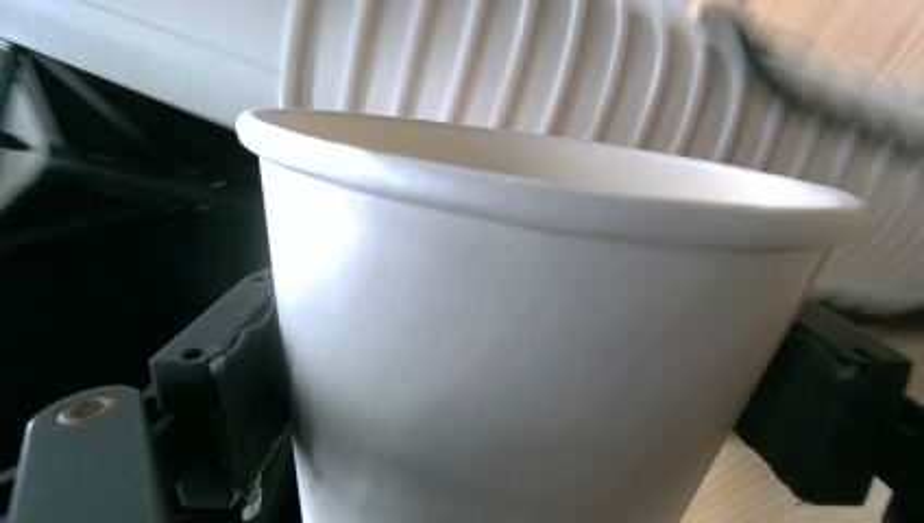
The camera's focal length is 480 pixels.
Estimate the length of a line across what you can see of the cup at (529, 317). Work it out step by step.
Physical span ≈ 6.8 cm
Edges: (280, 317), (792, 317)
Span in pixels = 792 − 280 = 512 px
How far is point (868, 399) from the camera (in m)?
0.06
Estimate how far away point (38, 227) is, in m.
1.50
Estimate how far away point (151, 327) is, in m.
1.55
